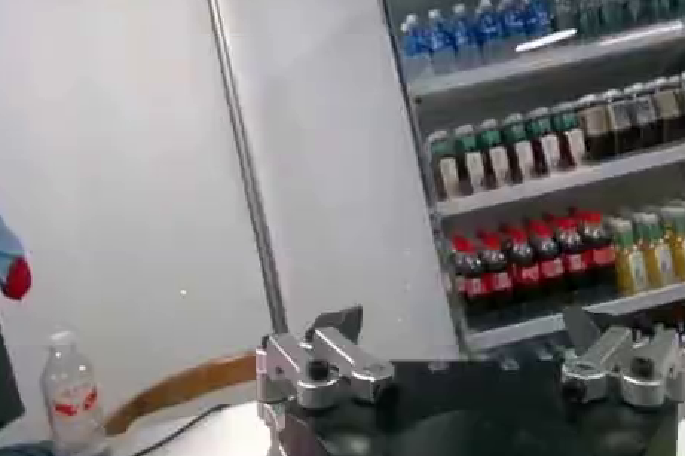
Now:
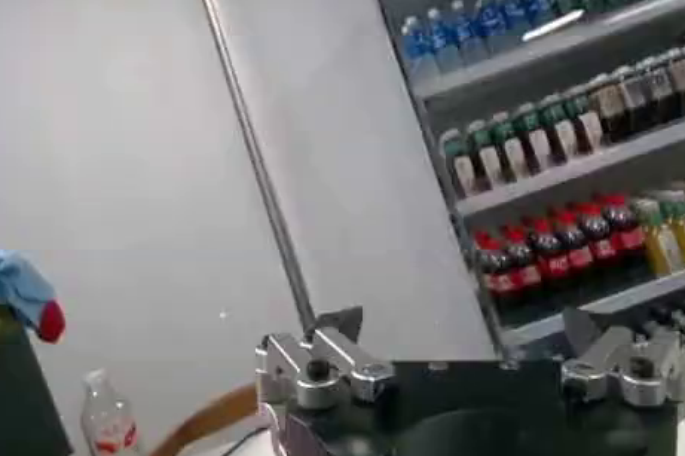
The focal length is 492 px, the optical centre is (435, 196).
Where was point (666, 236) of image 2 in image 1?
[636, 257]
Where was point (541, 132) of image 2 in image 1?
[527, 144]
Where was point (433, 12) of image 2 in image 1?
[434, 13]
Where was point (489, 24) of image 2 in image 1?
[487, 32]
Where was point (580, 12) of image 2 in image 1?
[573, 31]
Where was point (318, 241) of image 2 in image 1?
[294, 226]
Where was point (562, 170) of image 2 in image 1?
[542, 182]
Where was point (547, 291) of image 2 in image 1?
[515, 299]
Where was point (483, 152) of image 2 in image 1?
[469, 156]
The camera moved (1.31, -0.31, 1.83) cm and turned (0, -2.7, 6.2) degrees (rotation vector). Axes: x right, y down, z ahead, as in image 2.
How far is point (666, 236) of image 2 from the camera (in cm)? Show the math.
Same point in image 1: (636, 257)
Lens distortion: small
With the camera's turn undone = (636, 257) rotated by (0, 2.7, -6.2) degrees = (669, 234)
Parallax in x = 669 - 666 = 3 px, too small to triangulate
Depth by eye: about 126.9 cm
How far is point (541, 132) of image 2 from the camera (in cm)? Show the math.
Same point in image 1: (527, 144)
Lens distortion: small
With the camera's turn undone = (527, 144) rotated by (0, 2.7, -6.2) degrees = (545, 133)
Parallax in x = 545 - 541 = 4 px, too small to triangulate
Depth by eye: about 131.3 cm
